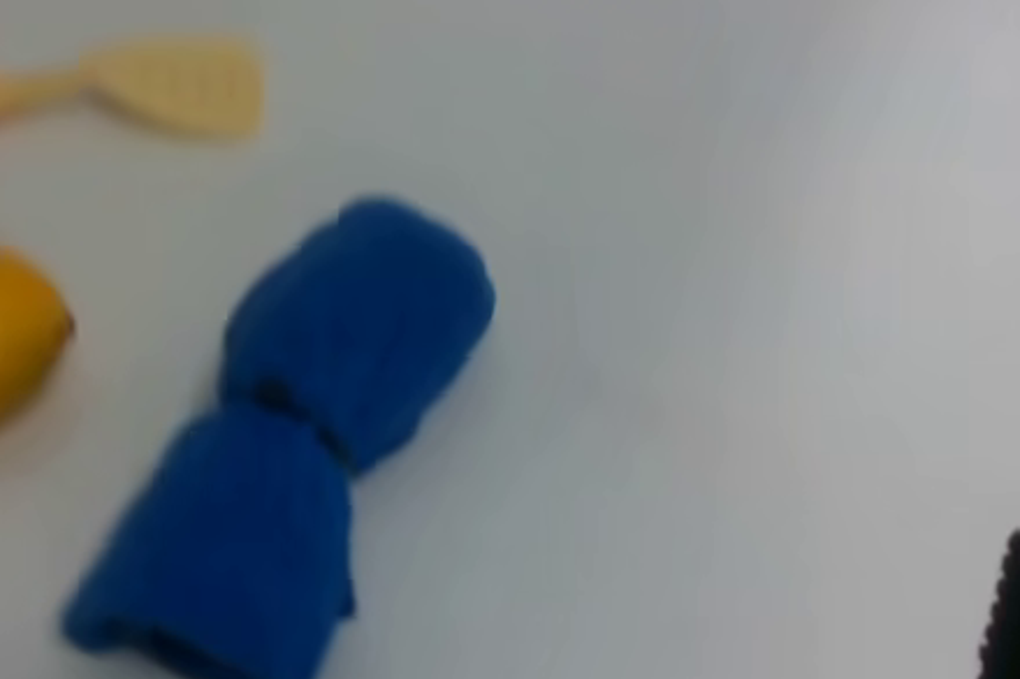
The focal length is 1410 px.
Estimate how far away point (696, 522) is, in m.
0.425
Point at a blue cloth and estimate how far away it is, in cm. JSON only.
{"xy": [219, 578], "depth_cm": 37.1}
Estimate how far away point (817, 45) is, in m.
0.540
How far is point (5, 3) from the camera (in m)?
0.572
